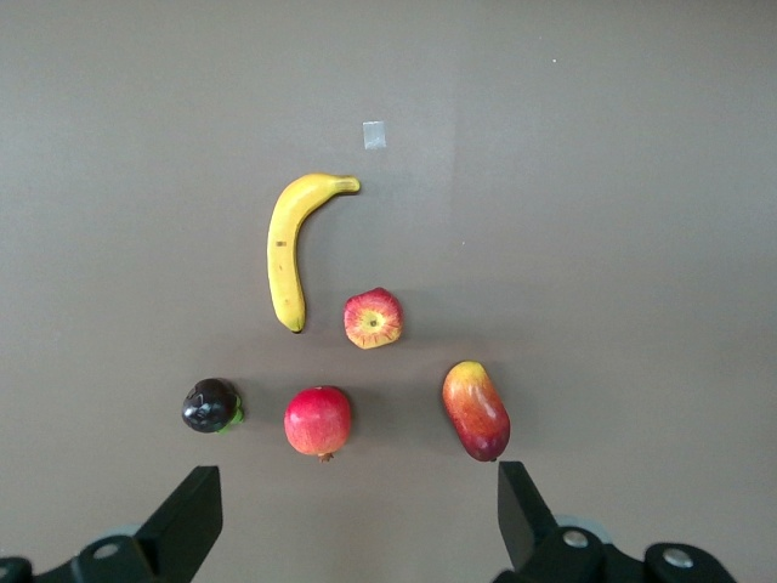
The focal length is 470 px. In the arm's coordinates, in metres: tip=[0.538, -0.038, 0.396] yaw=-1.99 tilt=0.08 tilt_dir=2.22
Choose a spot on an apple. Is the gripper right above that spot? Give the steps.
Apple: pixel (373, 318)
Spot straight below the gripper: (395, 300)
Offset right in the picture ≈ -0.024 m
Offset up in the picture ≈ -0.016 m
Picture right, in the arm's axes = (cos(yaw), sin(yaw)) = (cos(-1.99), sin(-1.99)) = (-0.407, -0.913)
Picture up, in the arm's axes = (-sin(yaw), cos(yaw)) = (0.913, -0.407)
Move = offset right * picture right + offset up * picture up = -0.024 * (-0.407, -0.913) + (-0.016) * (0.913, -0.407) = (-0.005, 0.028) m
Goal = tip + move = (0.538, -0.038) + (-0.005, 0.028) = (0.533, -0.010) m
Length of the move = sqrt((-0.005)^2 + 0.028^2) = 0.028 m
Lined up (within 0.02 m)? 0.028 >= 0.02, so no
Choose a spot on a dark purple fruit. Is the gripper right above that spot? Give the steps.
Dark purple fruit: pixel (213, 406)
Spot straight below the gripper: (395, 300)
Offset right in the picture ≈ -0.213 m
Offset up in the picture ≈ -0.118 m
Picture right, in the arm's axes = (cos(yaw), sin(yaw)) = (cos(-1.99), sin(-1.99)) = (-0.407, -0.913)
Picture up, in the arm's axes = (-sin(yaw), cos(yaw)) = (0.913, -0.407)
Move = offset right * picture right + offset up * picture up = -0.213 * (-0.407, -0.913) + (-0.118) * (0.913, -0.407) = (-0.021, 0.242) m
Goal = tip + move = (0.538, -0.038) + (-0.021, 0.242) = (0.517, 0.204) m
Length of the move = sqrt((-0.021)^2 + 0.242^2) = 0.243 m
Lined up (within 0.02 m)? 0.243 >= 0.02, so no
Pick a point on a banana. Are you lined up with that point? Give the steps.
Banana: pixel (288, 243)
Spot straight below the gripper: (395, 300)
Offset right in the picture ≈ -0.119 m
Offset up in the picture ≈ 0.065 m
Picture right, in the arm's axes = (cos(yaw), sin(yaw)) = (cos(-1.99), sin(-1.99)) = (-0.407, -0.913)
Picture up, in the arm's axes = (-sin(yaw), cos(yaw)) = (0.913, -0.407)
Move = offset right * picture right + offset up * picture up = -0.119 * (-0.407, -0.913) + 0.065 * (0.913, -0.407) = (0.108, 0.082) m
Goal = tip + move = (0.538, -0.038) + (0.108, 0.082) = (0.646, 0.044) m
Length of the move = sqrt(0.108^2 + 0.082^2) = 0.136 m
Lined up (within 0.02 m)? 0.136 >= 0.02, so no
